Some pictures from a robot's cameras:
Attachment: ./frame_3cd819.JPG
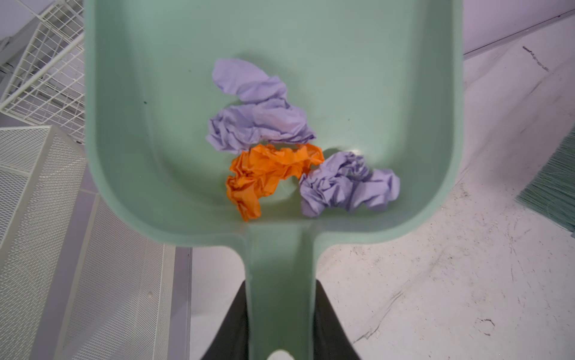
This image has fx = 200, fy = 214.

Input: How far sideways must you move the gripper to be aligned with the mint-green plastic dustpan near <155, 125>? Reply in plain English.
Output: Taken left-right from the claw, the mint-green plastic dustpan near <155, 125> is located 61 mm to the left.
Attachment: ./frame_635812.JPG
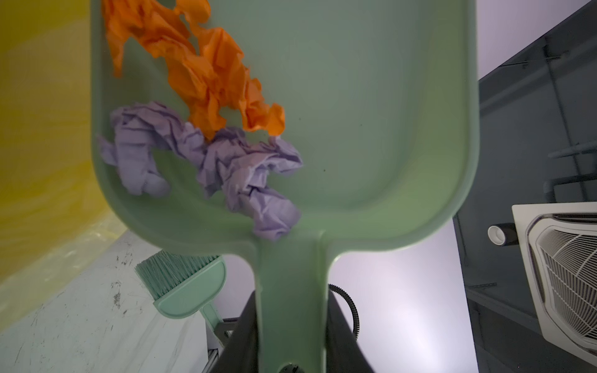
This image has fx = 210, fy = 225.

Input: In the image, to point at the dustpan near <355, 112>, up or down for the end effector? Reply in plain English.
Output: Aiming the end effector at the dustpan near <355, 112> requires, in the camera image, a move up.
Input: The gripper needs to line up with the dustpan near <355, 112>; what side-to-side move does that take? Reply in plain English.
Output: Taken left-right from the claw, the dustpan near <355, 112> is located 29 mm to the right.
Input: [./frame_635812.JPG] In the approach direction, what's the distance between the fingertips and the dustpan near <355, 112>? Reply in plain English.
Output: Counting only the direction the gripper points, the dustpan near <355, 112> is ahead of the jaw tips by 37 mm.
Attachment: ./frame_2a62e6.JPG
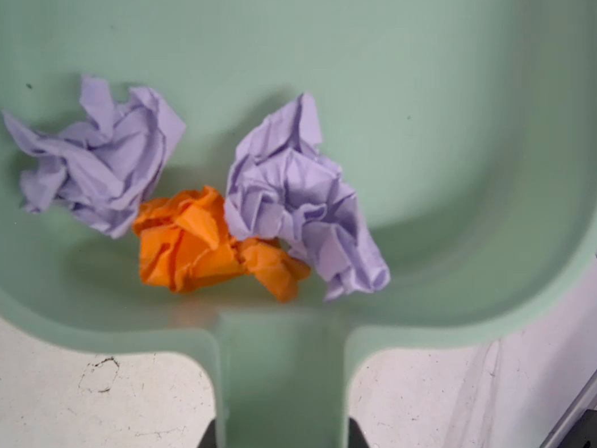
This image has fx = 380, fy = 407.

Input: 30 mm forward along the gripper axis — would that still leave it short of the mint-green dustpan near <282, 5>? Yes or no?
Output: Yes
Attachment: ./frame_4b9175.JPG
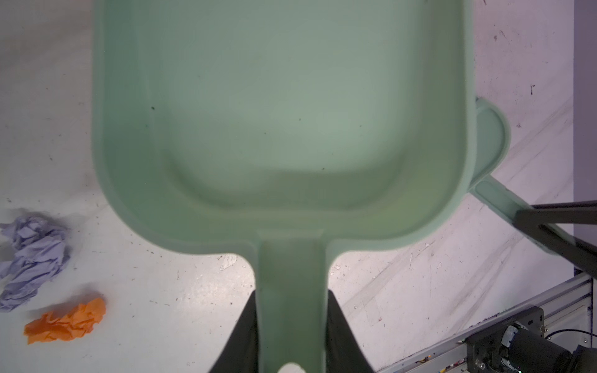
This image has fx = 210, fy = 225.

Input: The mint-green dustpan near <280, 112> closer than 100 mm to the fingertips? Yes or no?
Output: Yes
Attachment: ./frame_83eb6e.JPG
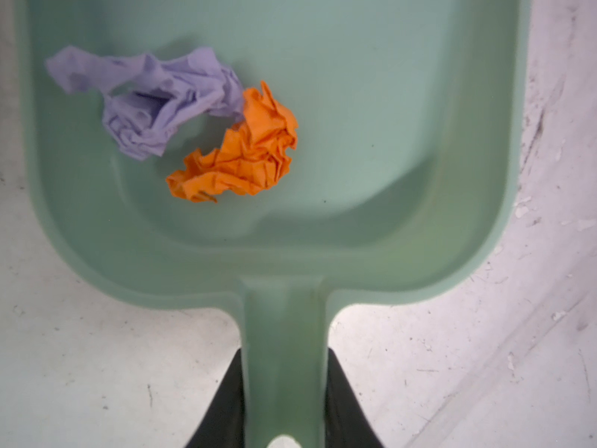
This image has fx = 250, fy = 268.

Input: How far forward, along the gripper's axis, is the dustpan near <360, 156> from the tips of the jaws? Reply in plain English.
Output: In the gripper's forward direction, the gap from the tips to the dustpan near <360, 156> measures 37 mm.
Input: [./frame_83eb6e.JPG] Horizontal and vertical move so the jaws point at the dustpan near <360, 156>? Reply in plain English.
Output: Getting the TCP in line with the dustpan near <360, 156> takes 30 mm to the right and 65 mm up.
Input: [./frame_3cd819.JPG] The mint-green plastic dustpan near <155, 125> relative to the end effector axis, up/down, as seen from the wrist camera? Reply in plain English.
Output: In the eye-in-hand camera, the up/down gap between the gripper's aim and the mint-green plastic dustpan near <155, 125> is 65 mm up.
